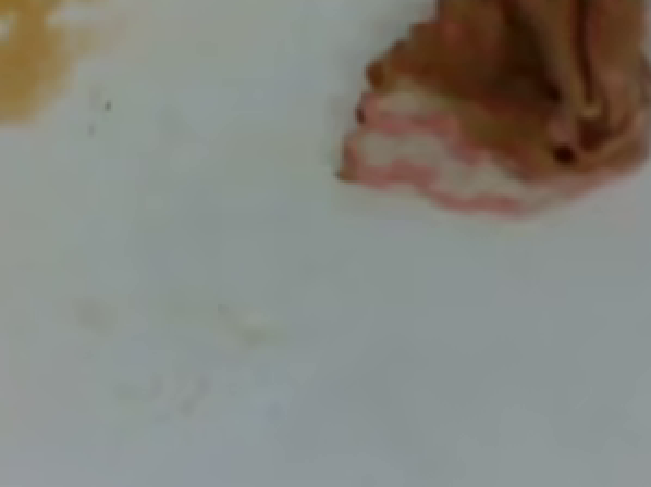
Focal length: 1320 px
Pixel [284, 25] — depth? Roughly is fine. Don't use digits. thirty-five centimetres
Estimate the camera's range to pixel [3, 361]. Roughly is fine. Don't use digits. thirty-four centimetres
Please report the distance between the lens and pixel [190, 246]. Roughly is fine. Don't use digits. thirty-four centimetres
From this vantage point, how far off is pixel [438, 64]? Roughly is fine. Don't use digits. thirty-three centimetres
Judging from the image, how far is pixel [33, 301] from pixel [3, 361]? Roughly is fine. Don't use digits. two centimetres
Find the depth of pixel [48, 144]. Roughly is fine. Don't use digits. thirty-five centimetres
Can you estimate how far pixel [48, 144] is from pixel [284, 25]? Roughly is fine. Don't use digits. seven centimetres
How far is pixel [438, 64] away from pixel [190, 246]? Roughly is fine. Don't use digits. eight centimetres
